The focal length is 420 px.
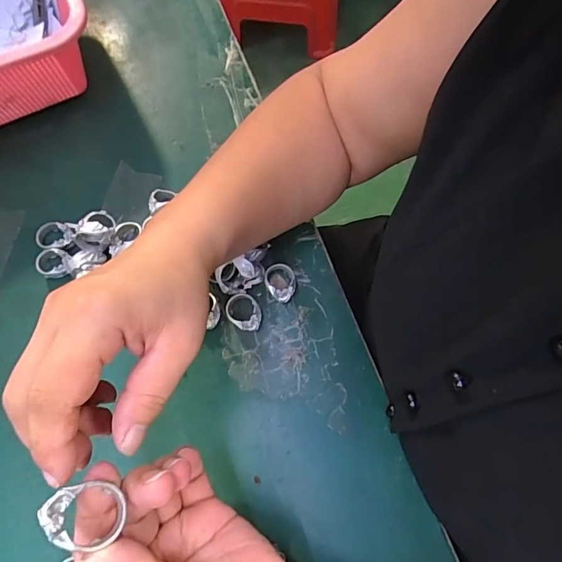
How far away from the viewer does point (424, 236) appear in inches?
9.52

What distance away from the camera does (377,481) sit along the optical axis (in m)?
0.292

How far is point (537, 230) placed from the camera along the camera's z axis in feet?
0.622

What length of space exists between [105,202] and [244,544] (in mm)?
296

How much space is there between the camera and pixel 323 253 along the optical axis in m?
0.355

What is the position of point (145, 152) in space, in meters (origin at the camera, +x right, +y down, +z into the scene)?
(-0.127, -0.120, 0.396)

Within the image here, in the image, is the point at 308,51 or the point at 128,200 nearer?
the point at 128,200

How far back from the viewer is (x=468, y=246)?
216mm

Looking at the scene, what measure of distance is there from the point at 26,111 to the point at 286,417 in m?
0.365

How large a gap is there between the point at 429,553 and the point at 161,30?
20.43 inches

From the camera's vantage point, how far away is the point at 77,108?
41.5 cm

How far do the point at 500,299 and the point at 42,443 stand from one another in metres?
0.208

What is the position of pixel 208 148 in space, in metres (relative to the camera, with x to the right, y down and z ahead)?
(-0.067, -0.123, 0.393)

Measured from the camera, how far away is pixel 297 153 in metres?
0.296

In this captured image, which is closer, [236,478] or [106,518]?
[106,518]

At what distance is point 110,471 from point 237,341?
15.2cm

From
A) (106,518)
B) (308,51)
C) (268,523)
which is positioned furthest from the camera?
(308,51)

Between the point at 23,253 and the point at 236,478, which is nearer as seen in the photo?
the point at 236,478

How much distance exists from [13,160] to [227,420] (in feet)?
0.987

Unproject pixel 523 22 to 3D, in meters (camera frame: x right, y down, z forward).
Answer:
(0.104, -0.111, 0.182)

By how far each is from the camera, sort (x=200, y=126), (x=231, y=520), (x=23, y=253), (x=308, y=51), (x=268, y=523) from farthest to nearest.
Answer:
(x=308, y=51), (x=200, y=126), (x=23, y=253), (x=268, y=523), (x=231, y=520)

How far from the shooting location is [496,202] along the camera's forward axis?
20.2 centimetres

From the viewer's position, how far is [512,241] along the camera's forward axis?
0.197 meters
